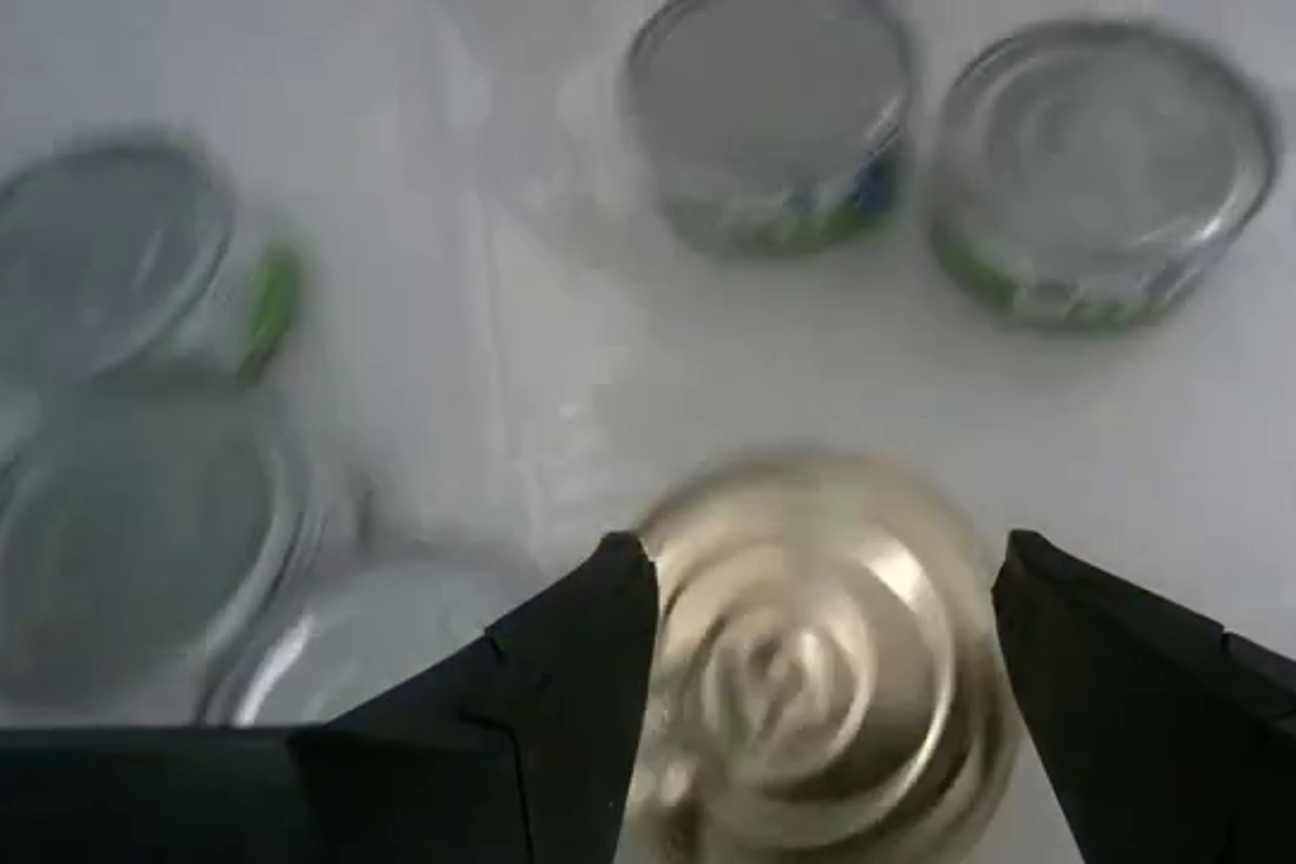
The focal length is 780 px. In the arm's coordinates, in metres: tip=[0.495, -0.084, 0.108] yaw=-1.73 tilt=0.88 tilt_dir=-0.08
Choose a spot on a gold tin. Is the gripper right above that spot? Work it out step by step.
Gold tin: pixel (817, 649)
Going straight down, the gripper lands at: (828, 657)
Gap right in the image ≈ -0.002 m
Gap up in the image ≈ 0.002 m
Image right, in the arm's axes = (cos(yaw), sin(yaw)) = (cos(-1.73), sin(-1.73)) = (-0.159, -0.987)
Image up, in the arm's axes = (-sin(yaw), cos(yaw)) = (0.987, -0.159)
Move = gap right × image right + gap up × image up = -0.002 × (-0.159, -0.987) + 0.002 × (0.987, -0.159) = (0.002, 0.002) m
Goal = tip + move = (0.495, -0.084) + (0.002, 0.002) = (0.497, -0.082) m
Length of the move = √(0.002² + 0.002²) = 0.003 m
Lined up (within 0.02 m)? 0.003 < 0.02, so yes
